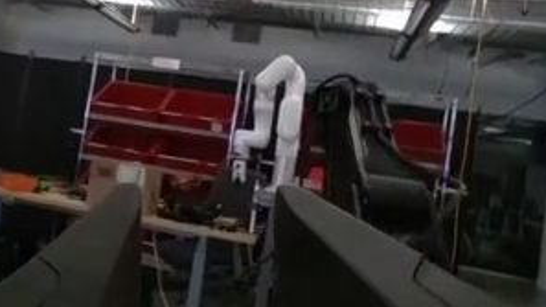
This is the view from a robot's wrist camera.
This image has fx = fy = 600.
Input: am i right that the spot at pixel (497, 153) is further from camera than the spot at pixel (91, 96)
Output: yes
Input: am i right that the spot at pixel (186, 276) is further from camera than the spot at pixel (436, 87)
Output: no
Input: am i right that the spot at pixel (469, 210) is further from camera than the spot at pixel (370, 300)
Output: yes
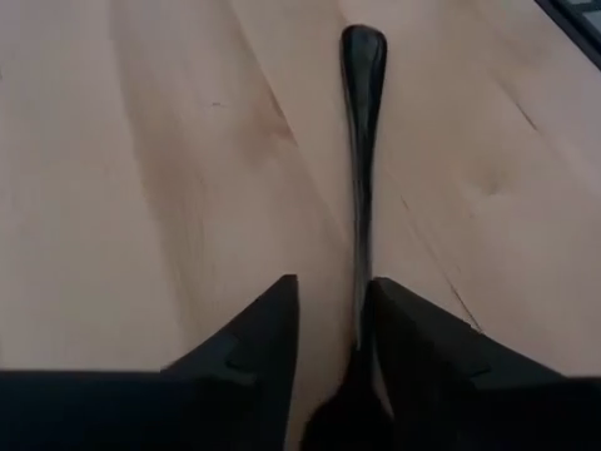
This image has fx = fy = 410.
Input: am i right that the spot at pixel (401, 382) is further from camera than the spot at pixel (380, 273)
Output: no
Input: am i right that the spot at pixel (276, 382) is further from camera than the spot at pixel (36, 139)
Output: no
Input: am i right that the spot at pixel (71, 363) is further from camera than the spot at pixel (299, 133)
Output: no
